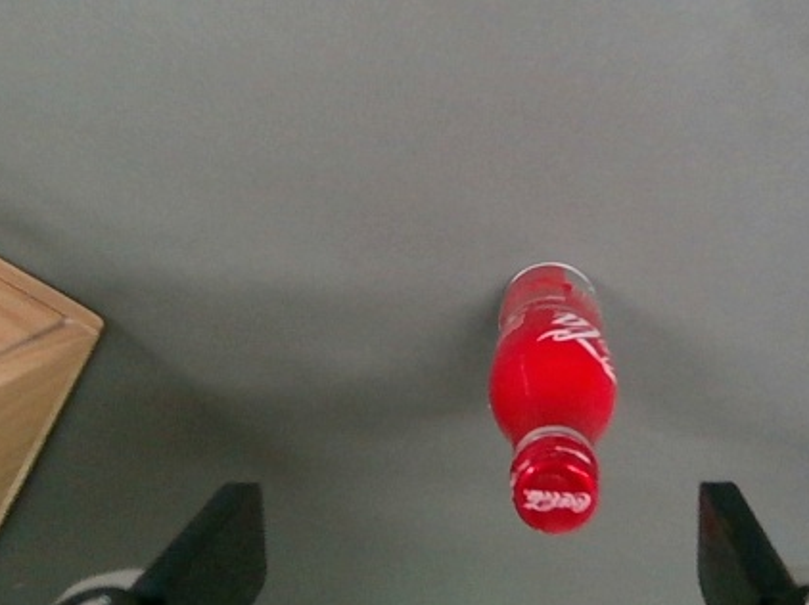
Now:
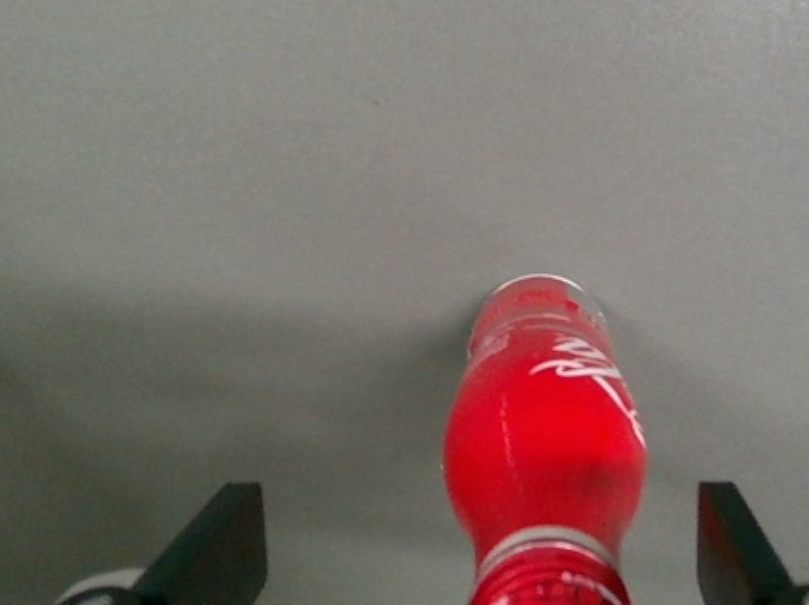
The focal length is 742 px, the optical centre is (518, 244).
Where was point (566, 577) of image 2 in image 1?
[558, 447]
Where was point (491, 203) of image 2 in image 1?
[503, 215]
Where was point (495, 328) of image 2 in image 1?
[515, 309]
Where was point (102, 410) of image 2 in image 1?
[240, 386]
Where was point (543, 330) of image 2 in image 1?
[546, 309]
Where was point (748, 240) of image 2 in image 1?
[693, 224]
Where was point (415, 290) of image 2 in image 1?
[454, 281]
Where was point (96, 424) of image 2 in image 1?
[237, 396]
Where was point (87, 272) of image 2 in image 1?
[220, 290]
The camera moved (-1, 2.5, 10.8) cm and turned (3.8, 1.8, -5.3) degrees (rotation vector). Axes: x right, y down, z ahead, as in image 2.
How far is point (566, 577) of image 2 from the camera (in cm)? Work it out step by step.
Same point in image 1: (558, 447)
Lens distortion: small
Corrected for the turn = (558, 447) rotated by (-3.8, -1.8, 5.3) degrees = (514, 503)
Parallax in y = 503 - 577 = -74 px
Pixels from centre = 503 - 244 = 259 px
Depth = (focal length * move down - pixels from centre * move ahead) / parallax = (742 * 2.5 - 259 * 10.8) / (-74) = (1855 - 2797.2) / (-74) = -942.2 / (-74) = 12.7 cm
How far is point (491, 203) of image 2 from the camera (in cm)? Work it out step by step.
Same point in image 1: (503, 215)
Lens distortion: small
Corrected for the turn = (503, 215) rotated by (-3.8, -1.8, 5.3) degrees = (480, 262)
Parallax in y = 262 - 203 = 59 px
Pixels from centre = 262 - 244 = 18 px
Depth = (focal length * move down - pixels from centre * move ahead) / parallax = (742 * 2.5 - 18 * 10.8) / 59 = (1855 - 194.4) / 59 = 1660.6 / 59 = 28.1 cm
